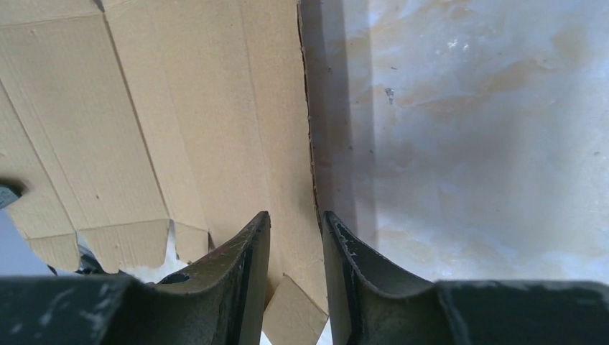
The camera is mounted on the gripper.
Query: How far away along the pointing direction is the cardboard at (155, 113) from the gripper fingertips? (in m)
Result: The cardboard at (155, 113) is 0.10 m ahead.
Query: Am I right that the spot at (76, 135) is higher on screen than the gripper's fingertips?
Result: Yes.
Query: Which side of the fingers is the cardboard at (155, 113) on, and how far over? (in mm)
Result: Probably 103 mm to the left.
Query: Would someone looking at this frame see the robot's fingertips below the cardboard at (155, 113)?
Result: Yes.
